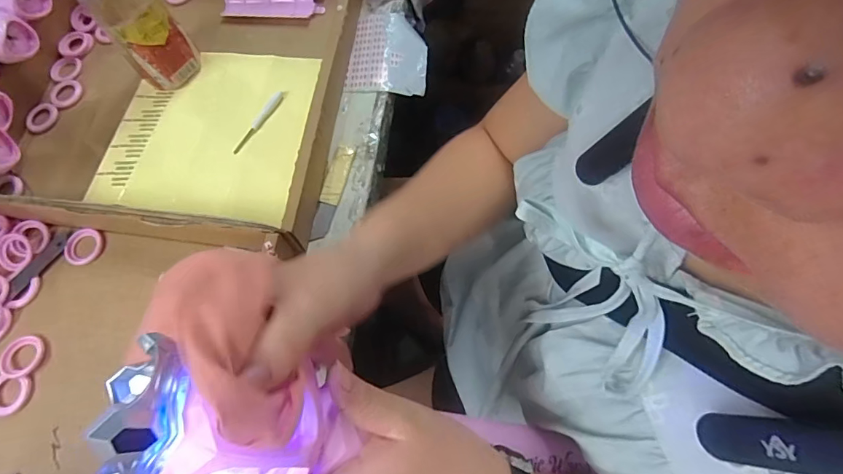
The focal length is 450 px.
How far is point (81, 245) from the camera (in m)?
0.453
